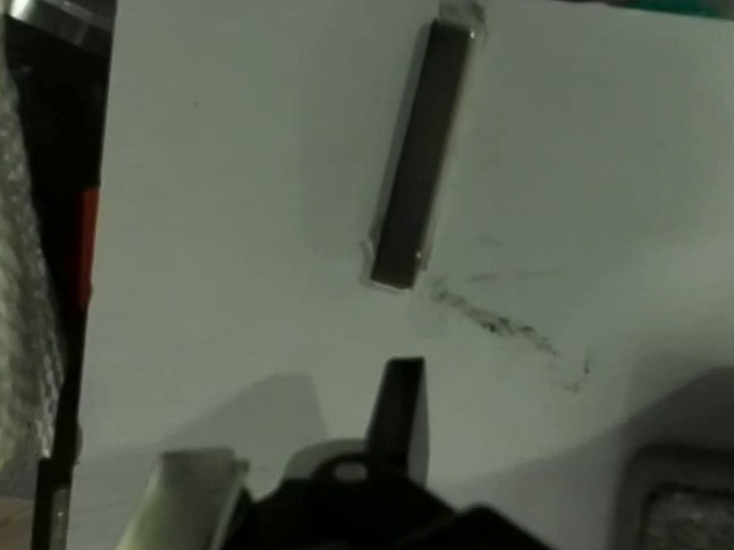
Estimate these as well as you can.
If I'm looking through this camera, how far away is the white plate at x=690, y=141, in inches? Looks like 6.8 in.
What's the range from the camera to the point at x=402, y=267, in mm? It's roughly 189 mm from the lens.
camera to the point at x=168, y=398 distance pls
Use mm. Maybe 208 mm.
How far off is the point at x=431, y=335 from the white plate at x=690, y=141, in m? 0.072 m
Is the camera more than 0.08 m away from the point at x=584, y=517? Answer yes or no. yes
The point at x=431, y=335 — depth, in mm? I'd estimate 190 mm.
